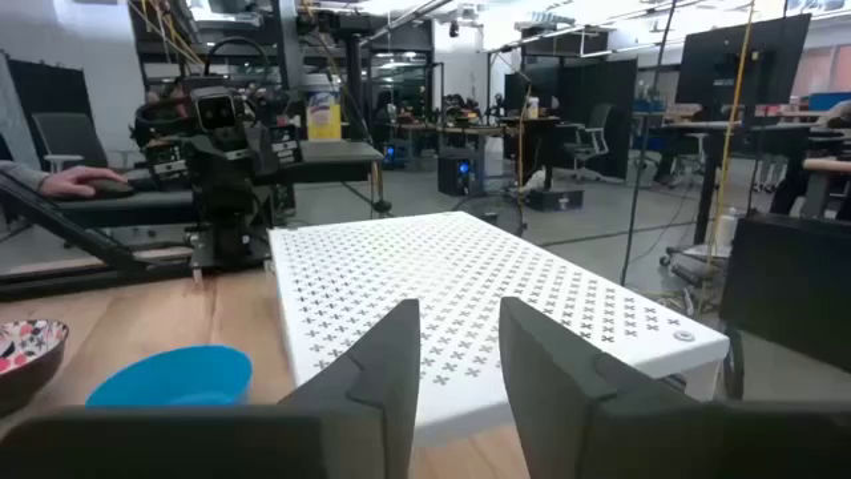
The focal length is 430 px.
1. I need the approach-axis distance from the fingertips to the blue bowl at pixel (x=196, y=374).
about 231 mm
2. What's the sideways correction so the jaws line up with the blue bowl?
219 mm left
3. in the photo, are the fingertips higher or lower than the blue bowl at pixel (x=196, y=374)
higher
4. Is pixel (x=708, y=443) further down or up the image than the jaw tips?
down
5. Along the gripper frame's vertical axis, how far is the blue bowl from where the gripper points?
197 mm down
